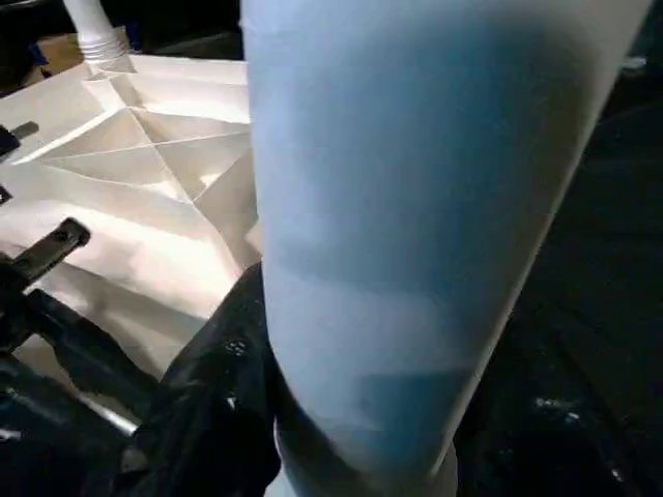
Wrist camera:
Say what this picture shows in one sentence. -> A white, bluish-tinted tube stands close to the camera in front of a ribbed white plastic panel, with black gripper parts around it.
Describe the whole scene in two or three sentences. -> A pale tube with a blue tint fills the middle of the view, with black gripper parts at the left and bottom. Behind it on the left is a cream-white plastic panel with crossing ribs and a white post at its far corner. The right side and the background are mostly dark.
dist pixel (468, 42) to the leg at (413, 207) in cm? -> 1.7 cm
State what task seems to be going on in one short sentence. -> A white plastic shelf or table seems to be being assembled or taken apart.
